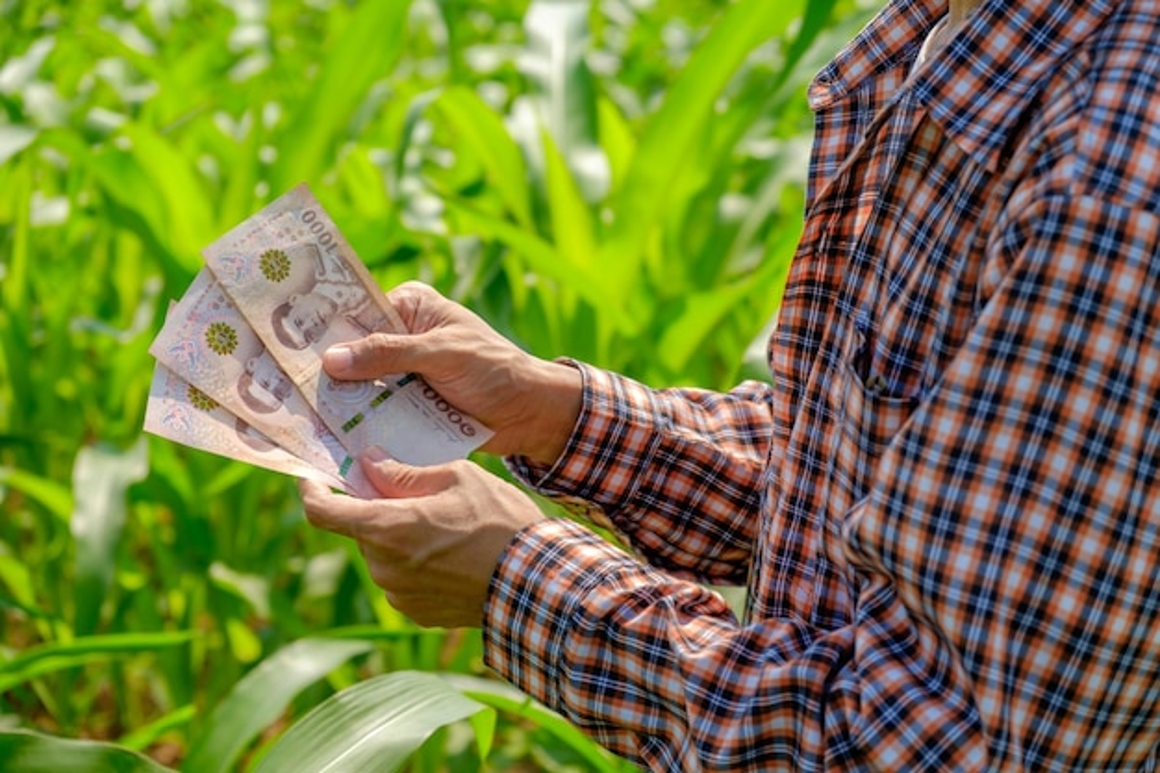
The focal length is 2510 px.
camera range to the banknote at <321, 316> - 4.4 ft
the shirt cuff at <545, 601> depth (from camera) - 3.9 ft
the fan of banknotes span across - 0.5 ft
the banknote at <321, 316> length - 0.5 ft
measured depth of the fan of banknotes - 4.4 ft
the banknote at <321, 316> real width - 0.2 ft
